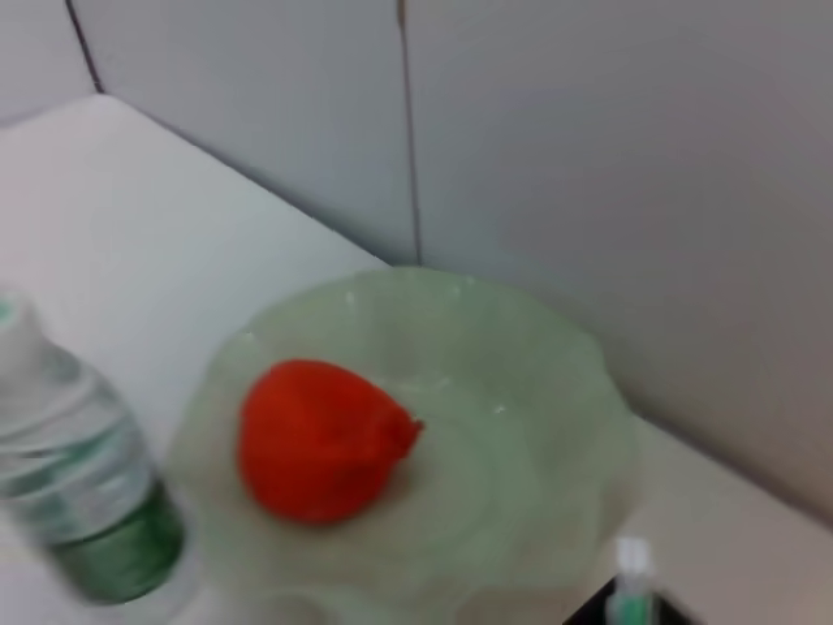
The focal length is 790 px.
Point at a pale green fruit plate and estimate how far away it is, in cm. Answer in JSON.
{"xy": [522, 391], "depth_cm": 43.4}
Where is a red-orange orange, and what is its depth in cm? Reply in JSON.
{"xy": [318, 435], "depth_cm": 36.2}
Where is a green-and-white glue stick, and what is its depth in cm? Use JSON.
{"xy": [634, 586], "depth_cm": 25.9}
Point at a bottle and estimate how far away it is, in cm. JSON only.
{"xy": [78, 482], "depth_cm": 29.2}
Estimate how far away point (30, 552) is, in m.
0.401
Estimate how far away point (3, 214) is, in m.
0.609
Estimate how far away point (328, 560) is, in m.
0.384
